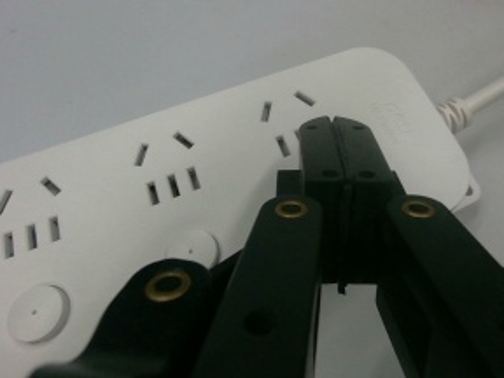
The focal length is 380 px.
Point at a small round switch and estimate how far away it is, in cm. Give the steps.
Pixel: (41, 314)
Opposite edges: (9, 314), (69, 314)
Size in the image = 69 − 9 = 60 px
Real size ≈ 1.6 cm
Depth = focal length × real size ÷ size in the image = 380 × 1.6 ÷ 60 = 10.1 cm
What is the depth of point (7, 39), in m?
0.183
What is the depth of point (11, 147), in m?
0.156
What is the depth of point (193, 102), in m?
0.128
